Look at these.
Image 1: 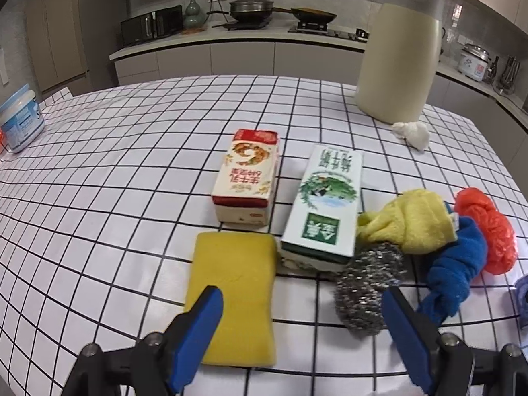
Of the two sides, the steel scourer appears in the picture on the right.
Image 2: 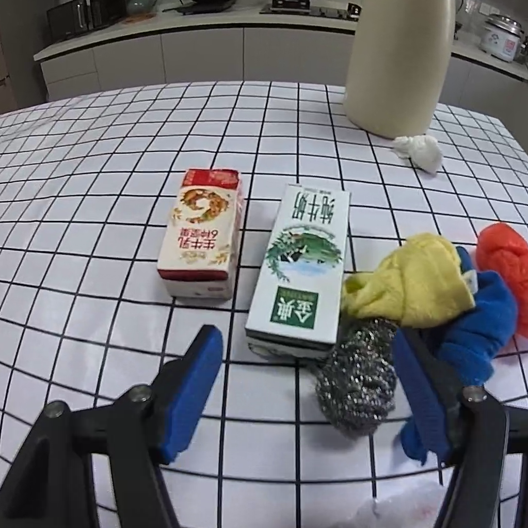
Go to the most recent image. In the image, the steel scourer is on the right.
